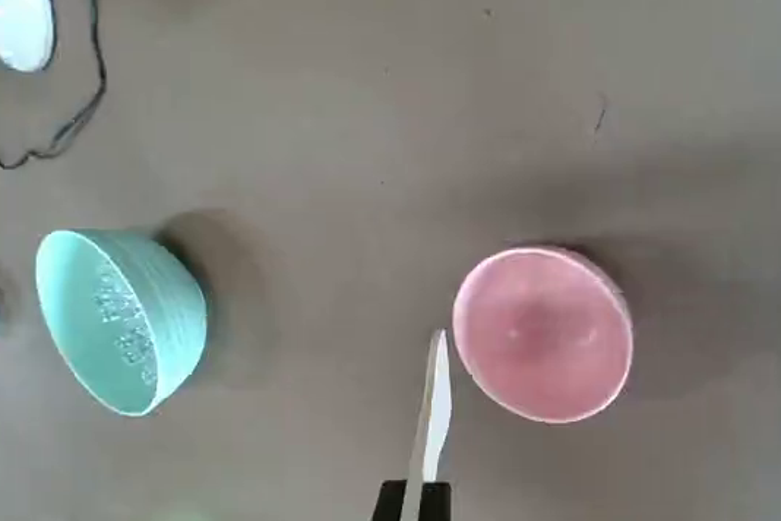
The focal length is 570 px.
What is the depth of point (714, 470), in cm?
39.1
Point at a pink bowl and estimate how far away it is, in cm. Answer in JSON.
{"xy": [541, 319], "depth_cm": 40.5}
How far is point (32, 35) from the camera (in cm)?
58.9
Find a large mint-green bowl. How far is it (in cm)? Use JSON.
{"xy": [76, 261], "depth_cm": 60.1}
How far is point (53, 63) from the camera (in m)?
0.61
